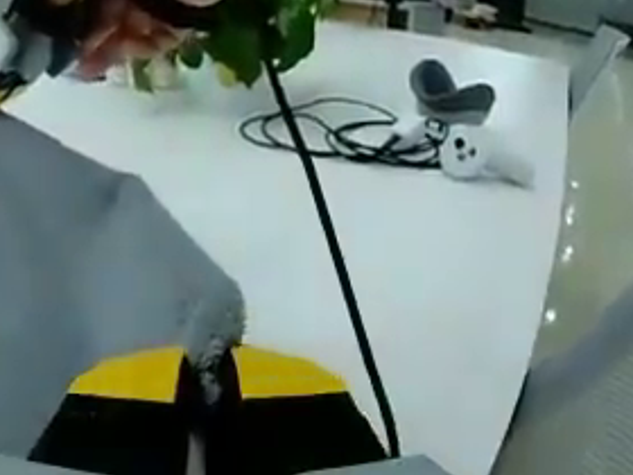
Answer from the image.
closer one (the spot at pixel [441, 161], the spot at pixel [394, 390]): The spot at pixel [394, 390].
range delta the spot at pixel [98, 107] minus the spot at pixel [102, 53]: 443mm.
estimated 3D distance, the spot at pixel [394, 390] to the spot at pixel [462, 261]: 181mm.
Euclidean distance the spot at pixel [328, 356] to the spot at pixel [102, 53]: 272mm.
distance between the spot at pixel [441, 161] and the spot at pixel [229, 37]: 356mm.
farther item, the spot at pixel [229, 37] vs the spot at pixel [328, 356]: The spot at pixel [229, 37].
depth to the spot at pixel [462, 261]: 459mm.
